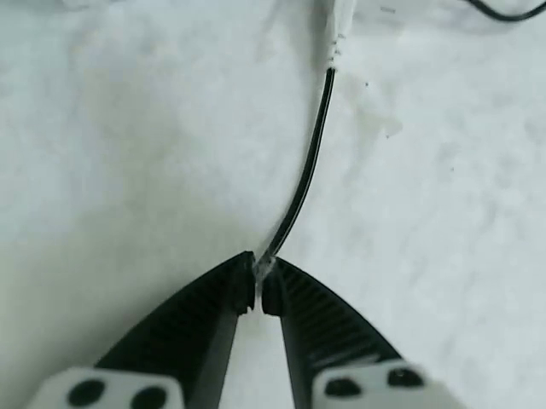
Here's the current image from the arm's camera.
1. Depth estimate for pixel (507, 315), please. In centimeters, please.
14.9 cm
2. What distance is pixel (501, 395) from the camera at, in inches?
5.6 in
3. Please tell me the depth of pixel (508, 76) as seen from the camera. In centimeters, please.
17.4 cm
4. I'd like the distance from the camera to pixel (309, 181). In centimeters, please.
15.6 cm
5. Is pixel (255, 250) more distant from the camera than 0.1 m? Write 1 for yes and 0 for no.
1
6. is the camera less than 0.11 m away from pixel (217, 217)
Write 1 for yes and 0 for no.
0
